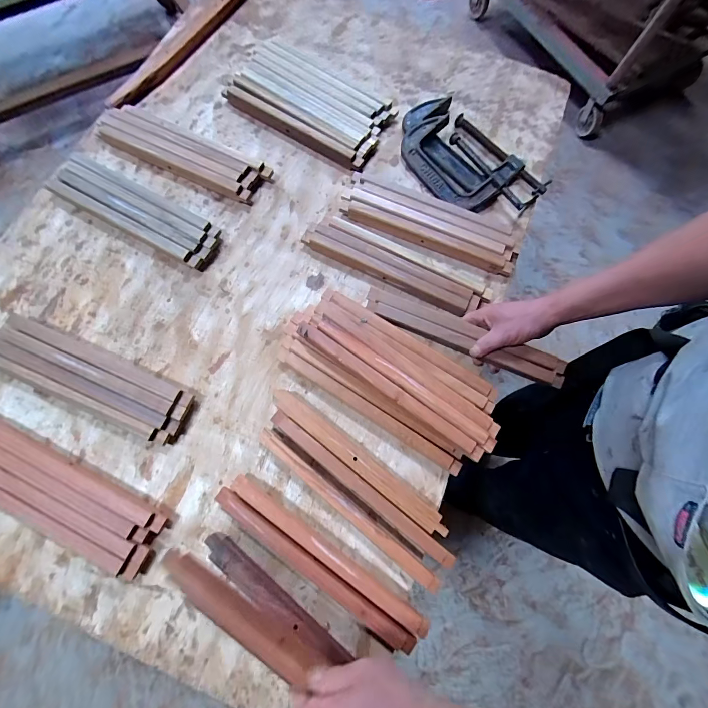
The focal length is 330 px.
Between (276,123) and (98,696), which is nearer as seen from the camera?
(276,123)

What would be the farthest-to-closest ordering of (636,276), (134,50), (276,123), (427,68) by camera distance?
1. (134,50)
2. (427,68)
3. (276,123)
4. (636,276)

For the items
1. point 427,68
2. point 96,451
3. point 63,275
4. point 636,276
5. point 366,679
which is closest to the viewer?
point 366,679

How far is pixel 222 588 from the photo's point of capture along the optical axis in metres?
0.37

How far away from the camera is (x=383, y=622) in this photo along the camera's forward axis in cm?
41.4

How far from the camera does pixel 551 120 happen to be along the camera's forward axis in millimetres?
703

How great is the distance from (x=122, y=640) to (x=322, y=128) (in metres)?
0.85

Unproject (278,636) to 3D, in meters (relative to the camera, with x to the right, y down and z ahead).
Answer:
(-0.082, 0.307, 0.363)

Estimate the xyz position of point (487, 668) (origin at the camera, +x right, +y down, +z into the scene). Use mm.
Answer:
(415, 975, 1034)

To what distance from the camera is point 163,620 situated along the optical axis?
0.43 metres

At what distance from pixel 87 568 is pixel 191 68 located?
35.62 inches

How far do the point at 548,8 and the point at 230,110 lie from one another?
2000 mm

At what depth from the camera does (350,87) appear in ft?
2.19

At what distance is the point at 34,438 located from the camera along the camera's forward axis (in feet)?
1.57

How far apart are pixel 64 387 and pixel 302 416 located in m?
0.34

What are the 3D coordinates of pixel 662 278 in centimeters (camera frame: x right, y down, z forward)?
(35.4, -8.7, 38.4)

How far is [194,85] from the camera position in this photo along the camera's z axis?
68.5 centimetres

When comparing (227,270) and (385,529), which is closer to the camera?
(385,529)

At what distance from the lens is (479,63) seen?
0.73m

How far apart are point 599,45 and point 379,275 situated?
6.662 ft

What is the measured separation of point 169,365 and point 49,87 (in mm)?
2194

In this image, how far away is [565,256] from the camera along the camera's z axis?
4.799 feet

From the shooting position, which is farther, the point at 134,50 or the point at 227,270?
the point at 134,50
